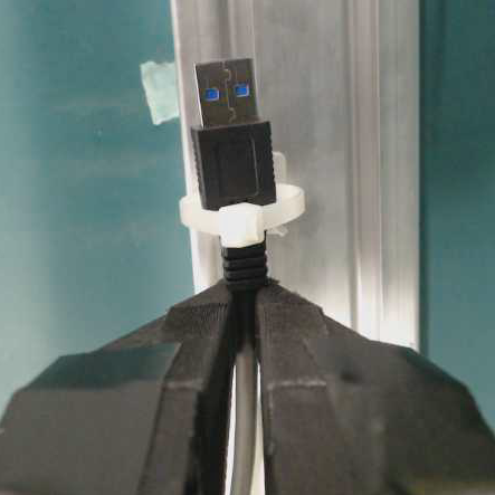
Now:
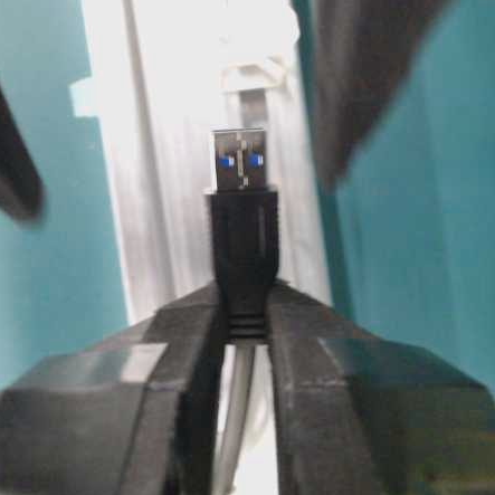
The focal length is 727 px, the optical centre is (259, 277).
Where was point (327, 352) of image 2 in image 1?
on the gripper
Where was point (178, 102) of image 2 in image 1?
out of view
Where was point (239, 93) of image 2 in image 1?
out of view
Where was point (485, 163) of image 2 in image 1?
out of view
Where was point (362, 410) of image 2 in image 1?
on the gripper
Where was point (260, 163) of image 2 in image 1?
moved
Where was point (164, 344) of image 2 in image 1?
on the gripper
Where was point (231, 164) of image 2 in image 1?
moved
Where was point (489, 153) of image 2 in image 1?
out of view
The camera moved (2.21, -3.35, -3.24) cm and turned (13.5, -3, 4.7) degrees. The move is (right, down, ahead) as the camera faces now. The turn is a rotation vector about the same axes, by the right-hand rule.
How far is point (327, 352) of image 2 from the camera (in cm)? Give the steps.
In image 1: it moves with the camera, so can't triangulate
Estimated depth: about 9.4 cm
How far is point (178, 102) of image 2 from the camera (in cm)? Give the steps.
In image 1: out of view, so can't triangulate
Estimated depth: about 21.7 cm
